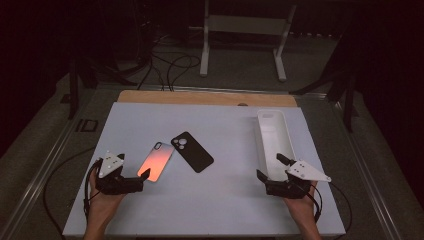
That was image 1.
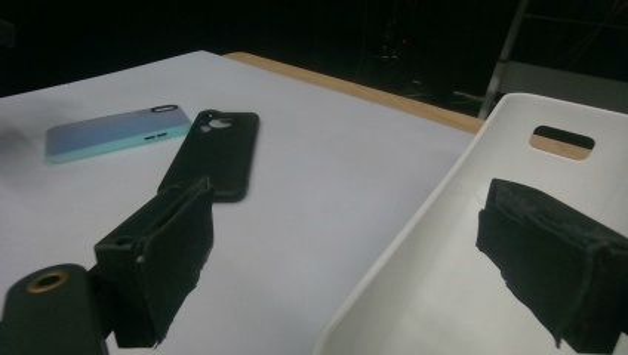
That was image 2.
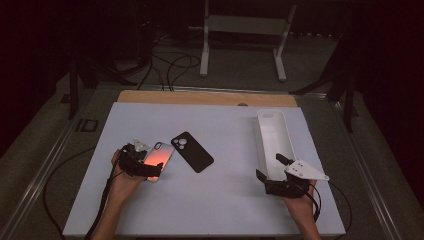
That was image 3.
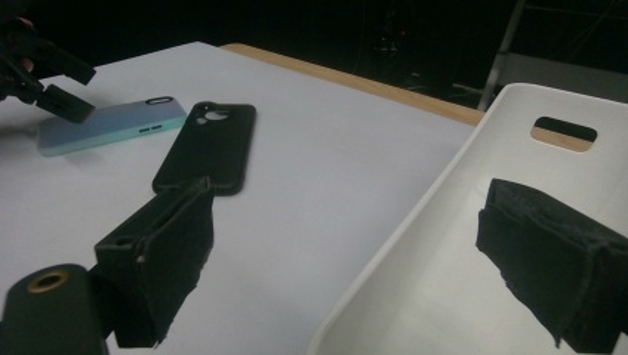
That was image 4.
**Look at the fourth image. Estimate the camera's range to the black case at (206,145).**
roughly 32.5 cm

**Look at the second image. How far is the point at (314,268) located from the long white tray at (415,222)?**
roughly 11.5 cm

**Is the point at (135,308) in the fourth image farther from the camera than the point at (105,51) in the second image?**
no

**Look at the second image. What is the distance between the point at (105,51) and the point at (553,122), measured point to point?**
roughly 129.5 cm

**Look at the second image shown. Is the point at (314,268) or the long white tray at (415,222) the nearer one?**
the long white tray at (415,222)

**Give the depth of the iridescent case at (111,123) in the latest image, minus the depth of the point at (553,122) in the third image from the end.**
10.7 cm

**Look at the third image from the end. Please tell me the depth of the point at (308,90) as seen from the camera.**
roughly 49.9 cm

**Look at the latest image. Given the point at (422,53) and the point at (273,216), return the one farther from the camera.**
the point at (422,53)

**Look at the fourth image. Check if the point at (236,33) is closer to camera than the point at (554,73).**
no

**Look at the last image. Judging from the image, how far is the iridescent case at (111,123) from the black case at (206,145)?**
roughly 12.5 cm

